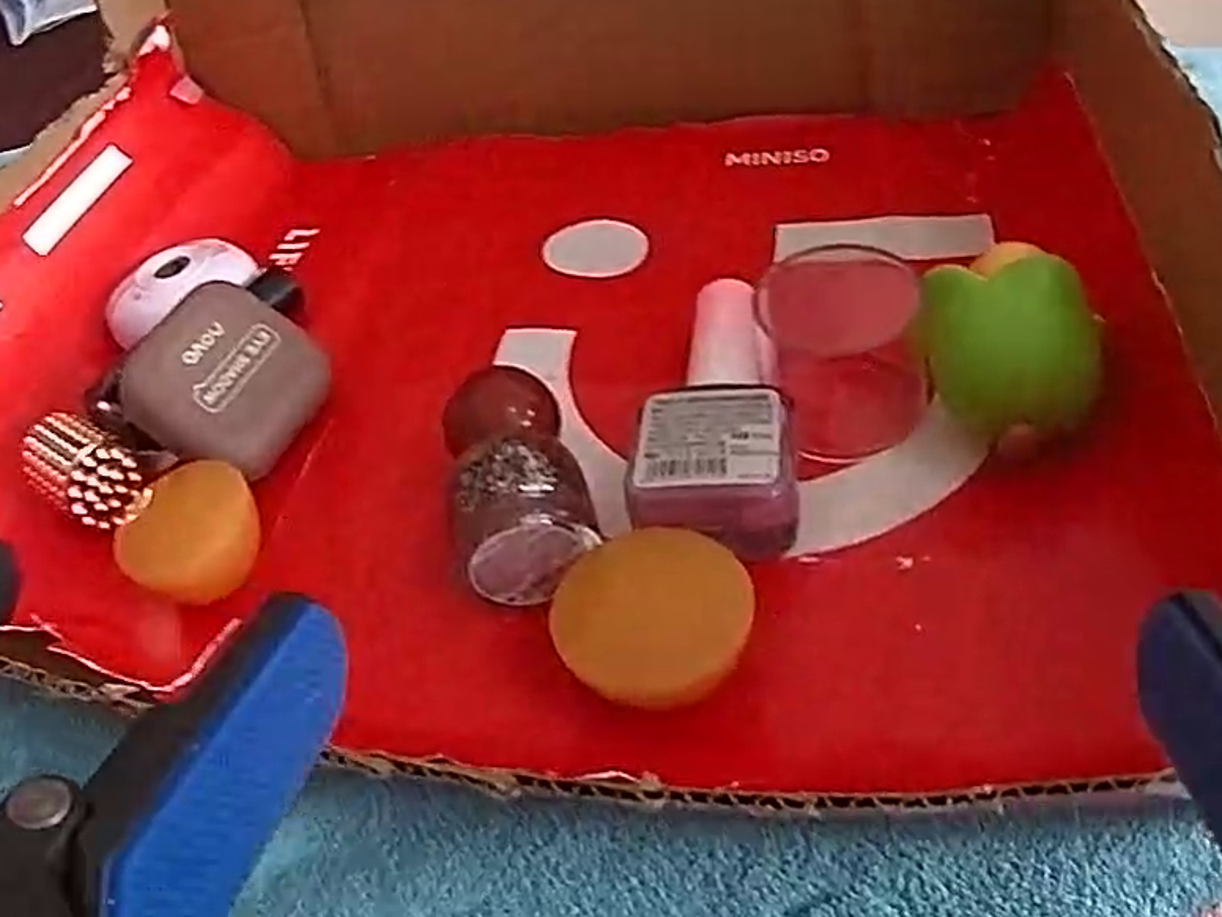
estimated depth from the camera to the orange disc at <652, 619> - 16.8 cm
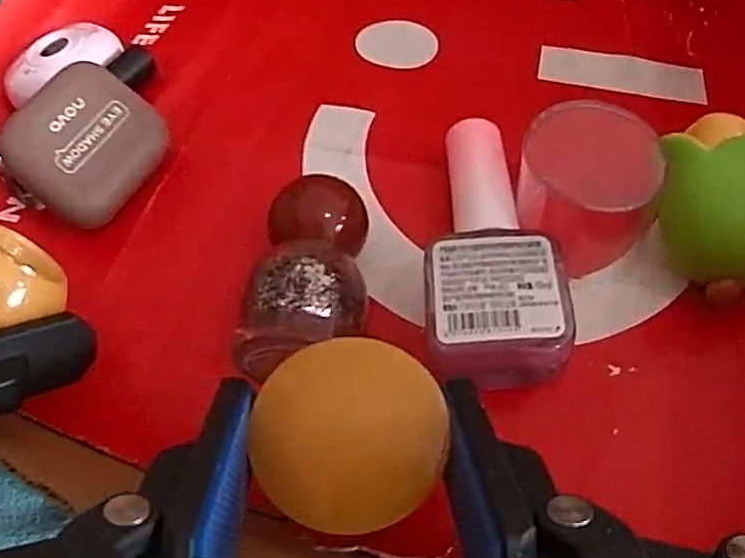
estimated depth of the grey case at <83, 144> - 18.4 cm
